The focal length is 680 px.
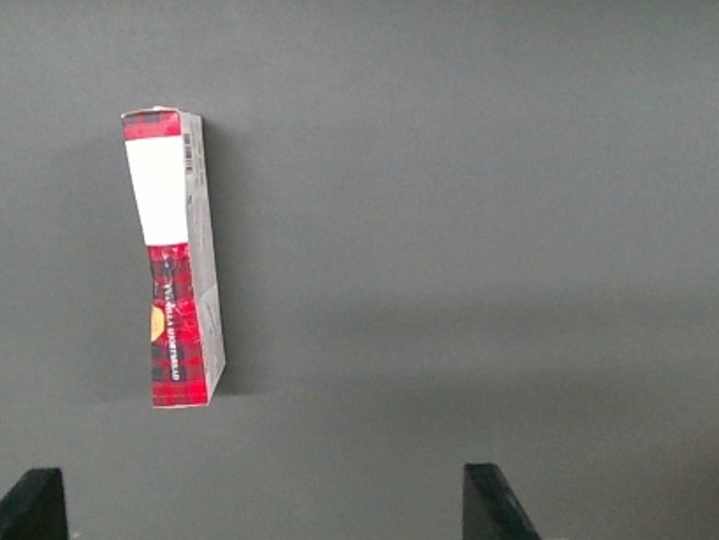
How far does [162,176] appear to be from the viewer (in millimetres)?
444

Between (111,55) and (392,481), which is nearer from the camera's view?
(111,55)

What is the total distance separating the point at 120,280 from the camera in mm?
534

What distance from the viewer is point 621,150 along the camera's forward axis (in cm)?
54.1

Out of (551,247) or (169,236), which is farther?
(551,247)

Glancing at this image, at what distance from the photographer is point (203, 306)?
48.4 cm

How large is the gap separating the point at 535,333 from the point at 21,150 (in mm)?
432

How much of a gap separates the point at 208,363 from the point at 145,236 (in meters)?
0.104

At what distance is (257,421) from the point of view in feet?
1.851

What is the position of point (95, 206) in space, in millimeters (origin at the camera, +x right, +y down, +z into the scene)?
(-208, -50, 520)

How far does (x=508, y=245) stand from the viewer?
54.9 centimetres

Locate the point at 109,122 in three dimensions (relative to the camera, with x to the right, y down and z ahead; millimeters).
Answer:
(-193, -114, 509)

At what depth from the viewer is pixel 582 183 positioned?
1.784ft

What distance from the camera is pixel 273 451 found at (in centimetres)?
57.1

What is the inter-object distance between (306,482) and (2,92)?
397mm

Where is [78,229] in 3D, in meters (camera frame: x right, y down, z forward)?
(-0.223, -0.032, 0.523)

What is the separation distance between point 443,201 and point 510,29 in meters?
0.138

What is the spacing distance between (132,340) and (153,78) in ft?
0.688

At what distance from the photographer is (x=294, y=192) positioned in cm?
52.9

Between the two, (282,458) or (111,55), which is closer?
(111,55)

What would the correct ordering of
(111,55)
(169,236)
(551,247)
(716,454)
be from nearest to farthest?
(169,236) → (111,55) → (551,247) → (716,454)

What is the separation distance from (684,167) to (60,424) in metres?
0.544

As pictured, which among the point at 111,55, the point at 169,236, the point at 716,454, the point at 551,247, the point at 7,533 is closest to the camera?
the point at 7,533
